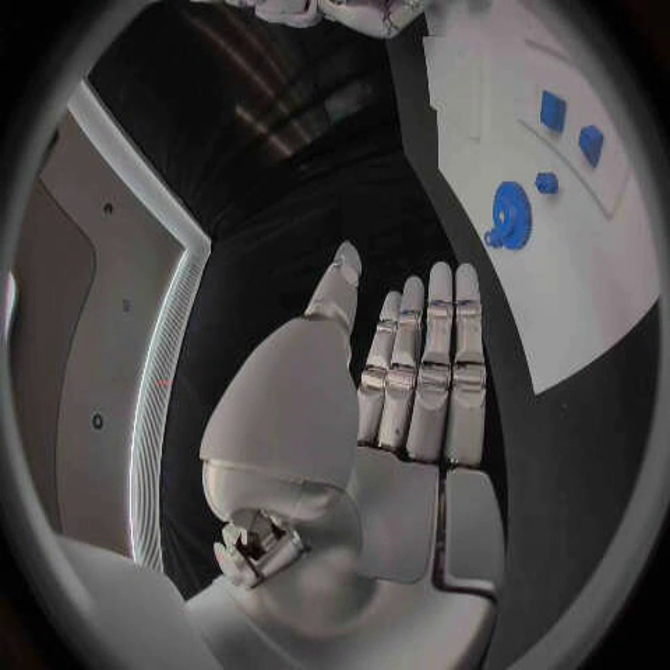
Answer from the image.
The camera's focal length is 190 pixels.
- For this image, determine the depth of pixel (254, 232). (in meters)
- About 1.138 meters.
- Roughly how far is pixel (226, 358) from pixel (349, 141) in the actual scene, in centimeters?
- 115.8 centimeters
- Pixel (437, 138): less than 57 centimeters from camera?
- yes
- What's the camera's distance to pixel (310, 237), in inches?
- I'd estimate 33.7 inches.
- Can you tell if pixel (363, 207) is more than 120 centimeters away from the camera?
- no
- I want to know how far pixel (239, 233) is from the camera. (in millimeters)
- I'd estimate 1258 millimeters.
